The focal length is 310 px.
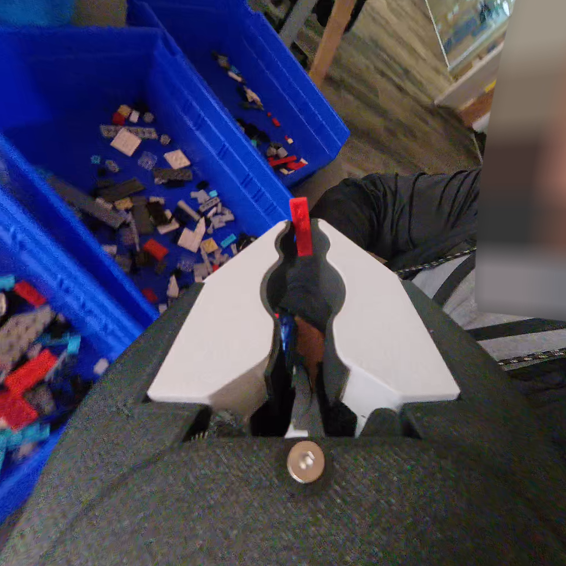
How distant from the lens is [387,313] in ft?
0.27

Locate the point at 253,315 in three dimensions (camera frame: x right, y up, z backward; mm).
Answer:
(-7, -8, -85)

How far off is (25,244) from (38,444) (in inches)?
6.12

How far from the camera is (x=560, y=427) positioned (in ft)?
1.20

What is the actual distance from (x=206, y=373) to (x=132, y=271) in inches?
12.08

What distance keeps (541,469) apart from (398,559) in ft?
0.10

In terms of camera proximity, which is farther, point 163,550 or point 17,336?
point 17,336

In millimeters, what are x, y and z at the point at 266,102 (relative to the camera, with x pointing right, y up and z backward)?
(-28, 332, -531)

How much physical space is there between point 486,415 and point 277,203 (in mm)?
346

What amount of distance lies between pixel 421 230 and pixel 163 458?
49.5 cm

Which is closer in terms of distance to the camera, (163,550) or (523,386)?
(163,550)

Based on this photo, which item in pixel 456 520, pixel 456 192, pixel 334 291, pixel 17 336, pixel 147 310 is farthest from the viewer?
pixel 456 192

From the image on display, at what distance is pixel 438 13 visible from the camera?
427.4 cm

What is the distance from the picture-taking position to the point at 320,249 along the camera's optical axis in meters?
0.12

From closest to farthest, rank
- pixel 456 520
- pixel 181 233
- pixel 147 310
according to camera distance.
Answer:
pixel 456 520 → pixel 147 310 → pixel 181 233

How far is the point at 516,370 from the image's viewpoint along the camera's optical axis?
420mm

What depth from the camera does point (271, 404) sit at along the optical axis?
187 mm

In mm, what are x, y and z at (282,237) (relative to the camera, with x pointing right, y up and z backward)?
(1, 18, -117)

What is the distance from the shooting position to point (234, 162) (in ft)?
1.24

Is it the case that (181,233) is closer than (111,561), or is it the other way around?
(111,561)

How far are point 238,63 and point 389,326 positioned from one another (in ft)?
1.99

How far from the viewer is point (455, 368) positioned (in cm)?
6.9

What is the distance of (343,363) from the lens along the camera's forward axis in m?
0.07
